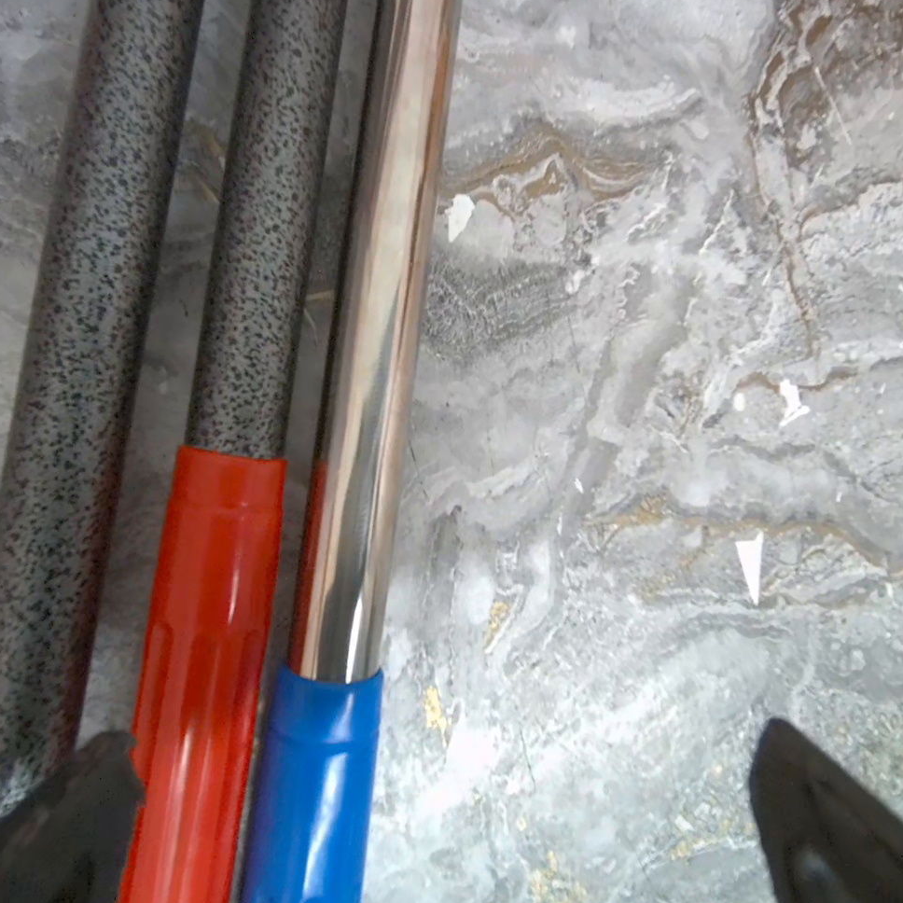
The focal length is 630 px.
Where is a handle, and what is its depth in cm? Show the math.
Pixel: (317, 765)
Edges: (255, 800), (370, 814)
Apparent size = √((370 − 255)² + (814 − 800)²) = 116 px
Actual size ≈ 2.5 cm
Depth = focal length × actual size ÷ apparent size = 630 × 2.5 ÷ 116 = 13.6 cm
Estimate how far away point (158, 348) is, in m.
0.155
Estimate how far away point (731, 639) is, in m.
0.186
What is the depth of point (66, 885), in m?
0.078
